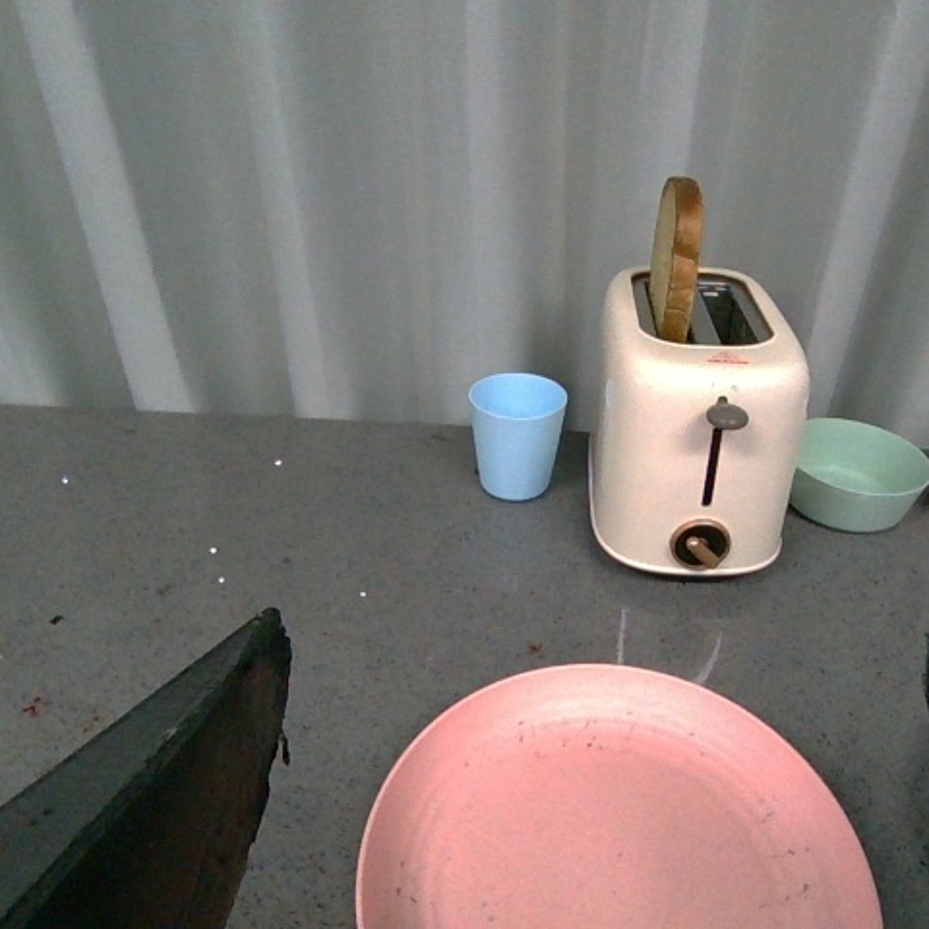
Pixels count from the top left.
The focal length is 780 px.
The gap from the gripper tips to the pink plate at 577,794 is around 332 mm.
